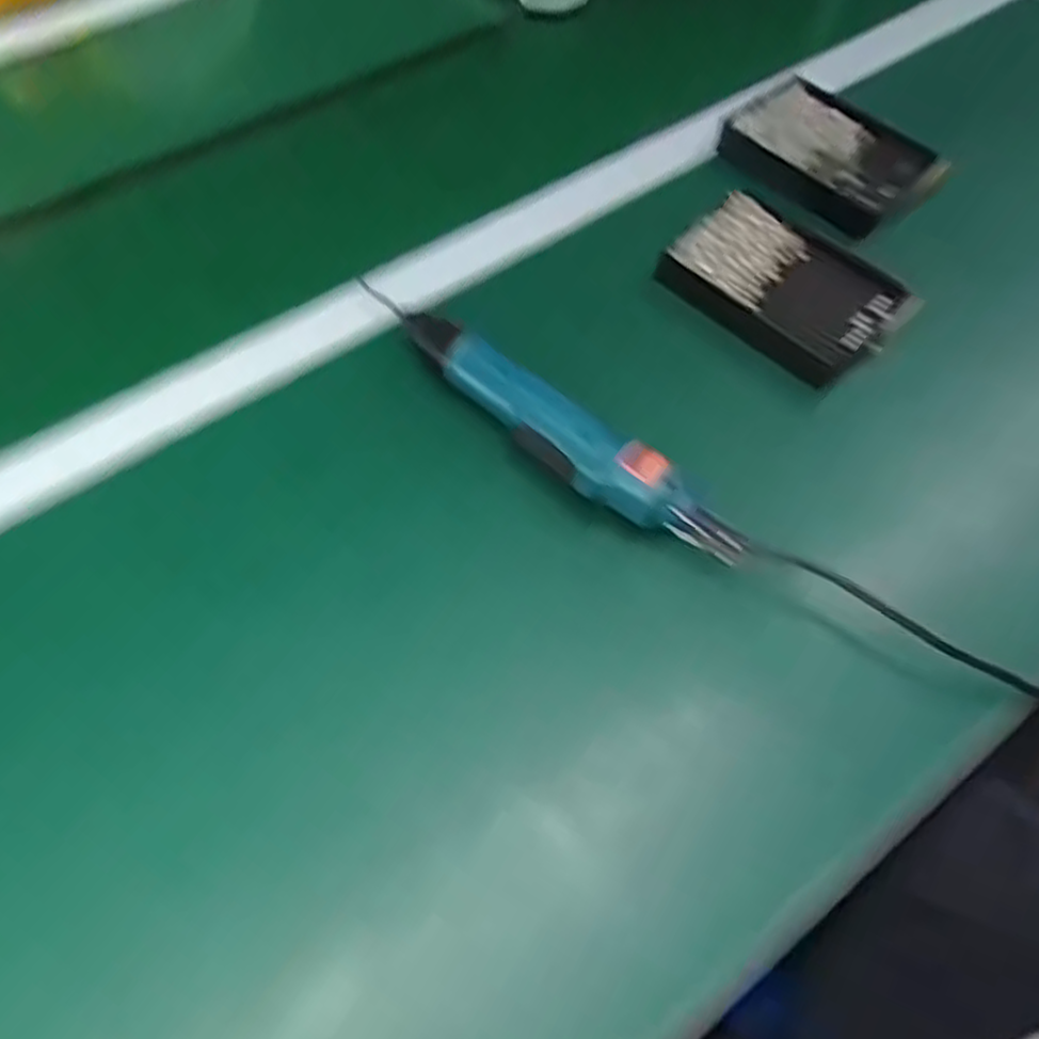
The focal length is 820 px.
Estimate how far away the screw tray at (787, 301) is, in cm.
51.4
